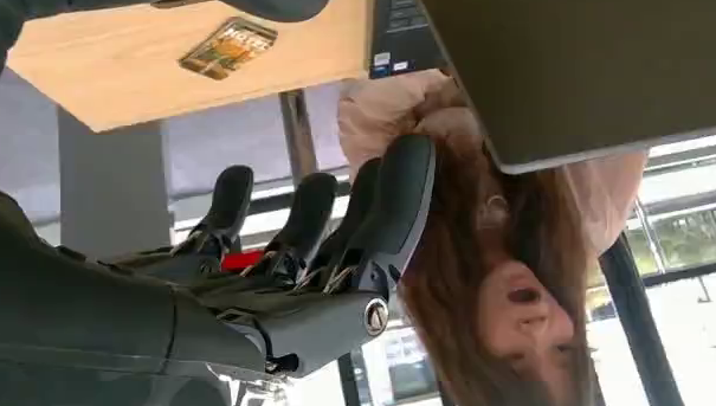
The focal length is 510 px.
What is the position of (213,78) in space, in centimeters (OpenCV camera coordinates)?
(-15.8, -13.6, 54.4)

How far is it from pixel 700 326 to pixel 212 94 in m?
3.96

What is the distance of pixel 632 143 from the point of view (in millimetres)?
221

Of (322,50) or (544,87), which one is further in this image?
(322,50)

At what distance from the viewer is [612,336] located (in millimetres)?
3559

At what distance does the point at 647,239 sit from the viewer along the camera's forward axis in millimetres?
3658

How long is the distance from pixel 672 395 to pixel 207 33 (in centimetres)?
388.5

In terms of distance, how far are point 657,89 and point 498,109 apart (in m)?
0.07

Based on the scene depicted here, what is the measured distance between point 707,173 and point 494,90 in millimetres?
4318

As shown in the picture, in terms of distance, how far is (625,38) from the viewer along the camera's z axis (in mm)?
260

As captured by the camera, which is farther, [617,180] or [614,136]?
[617,180]

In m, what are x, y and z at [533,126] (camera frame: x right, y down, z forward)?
(0.078, -0.035, 0.231)

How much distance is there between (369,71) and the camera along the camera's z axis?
594 millimetres

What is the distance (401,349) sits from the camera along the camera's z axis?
3524 mm

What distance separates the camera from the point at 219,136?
2601mm

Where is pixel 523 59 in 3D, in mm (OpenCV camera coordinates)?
(83, -72, 258)

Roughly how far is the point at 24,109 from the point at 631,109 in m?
2.31

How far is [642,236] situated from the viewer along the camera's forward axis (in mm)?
3670

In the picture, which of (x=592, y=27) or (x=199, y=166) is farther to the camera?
(x=199, y=166)

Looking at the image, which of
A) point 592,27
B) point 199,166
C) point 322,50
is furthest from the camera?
point 199,166

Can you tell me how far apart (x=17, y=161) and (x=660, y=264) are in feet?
13.02

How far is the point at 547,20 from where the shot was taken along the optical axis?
0.28 metres

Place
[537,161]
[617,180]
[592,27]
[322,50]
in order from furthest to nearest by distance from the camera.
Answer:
[617,180], [322,50], [592,27], [537,161]
